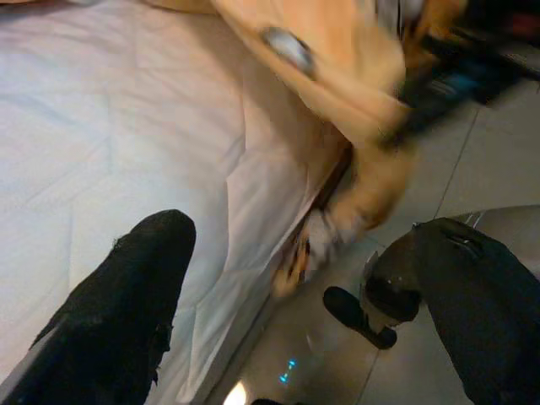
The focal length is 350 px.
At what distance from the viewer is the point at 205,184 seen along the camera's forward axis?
289 mm

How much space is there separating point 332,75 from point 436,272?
0.170m

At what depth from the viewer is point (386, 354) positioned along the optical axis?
2.561ft

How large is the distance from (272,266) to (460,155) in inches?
32.94

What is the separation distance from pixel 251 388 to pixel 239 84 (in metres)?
0.670

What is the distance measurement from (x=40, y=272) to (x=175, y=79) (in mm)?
192

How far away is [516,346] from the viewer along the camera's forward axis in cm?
6.1

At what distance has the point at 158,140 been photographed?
28.8 cm

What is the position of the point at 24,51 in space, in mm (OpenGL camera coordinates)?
(-227, 140, -315)

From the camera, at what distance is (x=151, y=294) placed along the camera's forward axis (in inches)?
2.84

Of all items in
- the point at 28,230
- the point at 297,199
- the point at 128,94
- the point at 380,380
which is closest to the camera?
the point at 28,230

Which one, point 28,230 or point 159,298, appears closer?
point 159,298

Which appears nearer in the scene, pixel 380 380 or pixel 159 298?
pixel 159 298

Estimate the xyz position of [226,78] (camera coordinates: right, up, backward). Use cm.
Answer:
(-4.2, 11.7, -32.2)

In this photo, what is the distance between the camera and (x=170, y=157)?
0.937 feet

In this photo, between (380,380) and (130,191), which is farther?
(380,380)

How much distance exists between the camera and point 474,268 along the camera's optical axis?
2.93 inches

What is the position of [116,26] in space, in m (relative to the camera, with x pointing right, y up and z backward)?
(-0.151, 0.173, -0.333)

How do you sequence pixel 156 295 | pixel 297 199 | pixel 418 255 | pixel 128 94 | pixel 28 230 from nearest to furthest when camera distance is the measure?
pixel 156 295
pixel 418 255
pixel 28 230
pixel 128 94
pixel 297 199

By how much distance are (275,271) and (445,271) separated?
357mm

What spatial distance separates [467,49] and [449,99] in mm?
29

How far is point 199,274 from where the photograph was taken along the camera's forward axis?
279 millimetres

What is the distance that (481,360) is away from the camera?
0.069 m
